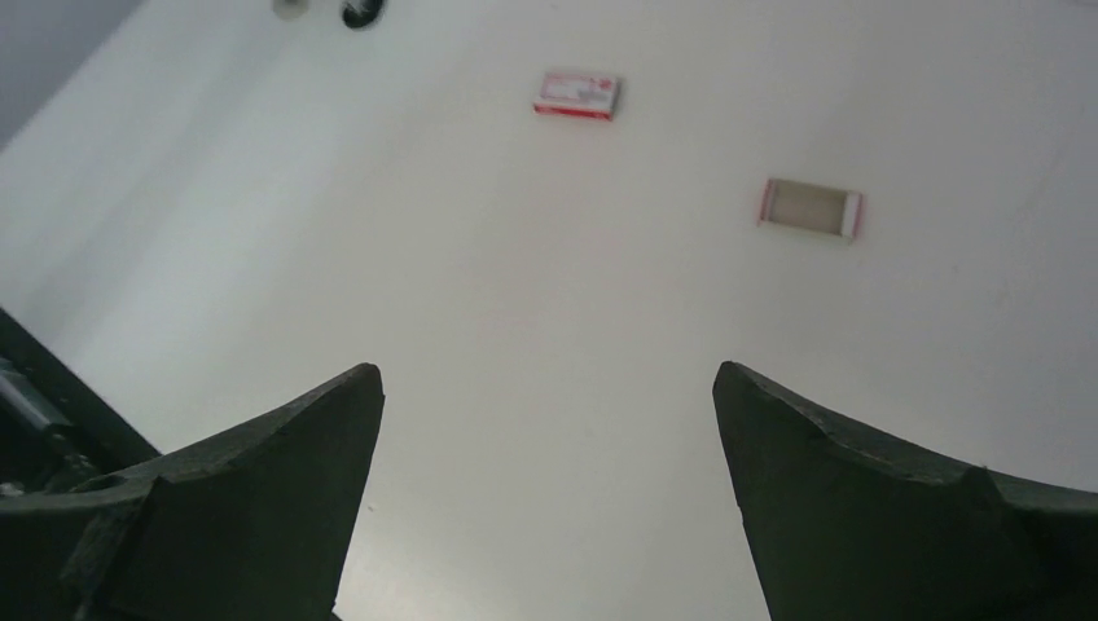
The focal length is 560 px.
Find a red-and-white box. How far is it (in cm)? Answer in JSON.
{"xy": [578, 93], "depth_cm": 47.6}
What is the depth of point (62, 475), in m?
0.447
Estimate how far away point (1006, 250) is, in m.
0.388
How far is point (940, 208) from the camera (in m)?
0.405
